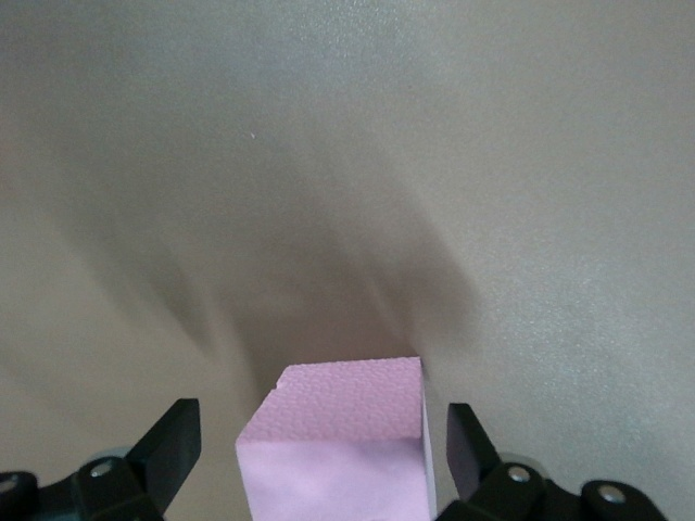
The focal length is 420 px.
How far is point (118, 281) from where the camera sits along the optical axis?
19.4 cm

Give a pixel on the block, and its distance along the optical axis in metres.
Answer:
[338,445], 0.129 metres

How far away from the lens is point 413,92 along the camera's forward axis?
6.28 inches

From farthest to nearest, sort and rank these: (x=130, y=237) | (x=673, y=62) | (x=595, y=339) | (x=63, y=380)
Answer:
(x=63, y=380) > (x=130, y=237) > (x=595, y=339) > (x=673, y=62)

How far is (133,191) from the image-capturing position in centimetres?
18.4

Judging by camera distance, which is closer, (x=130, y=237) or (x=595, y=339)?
(x=595, y=339)

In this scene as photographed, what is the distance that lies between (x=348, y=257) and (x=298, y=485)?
0.086 metres

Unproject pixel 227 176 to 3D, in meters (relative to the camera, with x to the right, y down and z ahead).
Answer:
(-0.052, -0.037, 0.177)

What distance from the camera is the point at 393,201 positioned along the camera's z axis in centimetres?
16.9

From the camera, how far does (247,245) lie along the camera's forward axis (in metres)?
0.181

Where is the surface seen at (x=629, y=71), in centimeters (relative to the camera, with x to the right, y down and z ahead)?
(9.8, -6.9, 14.8)

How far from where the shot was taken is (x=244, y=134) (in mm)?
172

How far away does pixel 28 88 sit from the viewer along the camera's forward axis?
18.2 cm

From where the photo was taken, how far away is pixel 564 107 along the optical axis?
15.3 centimetres

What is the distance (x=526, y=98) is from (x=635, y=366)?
115 mm

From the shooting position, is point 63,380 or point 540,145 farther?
point 63,380

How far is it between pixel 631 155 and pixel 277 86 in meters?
0.136

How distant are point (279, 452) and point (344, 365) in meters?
0.056
